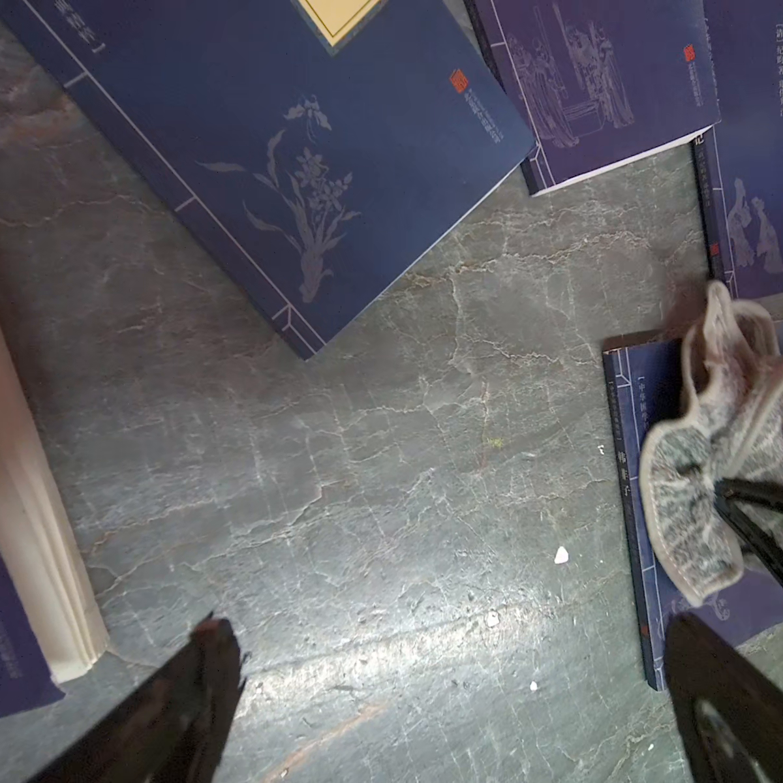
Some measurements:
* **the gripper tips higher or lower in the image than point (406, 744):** higher
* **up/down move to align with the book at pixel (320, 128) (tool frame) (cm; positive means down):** -9.5
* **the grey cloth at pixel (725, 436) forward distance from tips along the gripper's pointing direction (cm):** 13.7
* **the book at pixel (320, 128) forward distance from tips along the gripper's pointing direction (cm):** 14.1
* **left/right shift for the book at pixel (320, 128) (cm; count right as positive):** -5.3
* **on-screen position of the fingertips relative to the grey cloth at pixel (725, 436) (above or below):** below
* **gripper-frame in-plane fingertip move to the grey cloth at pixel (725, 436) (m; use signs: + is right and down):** (0.147, 0.040)
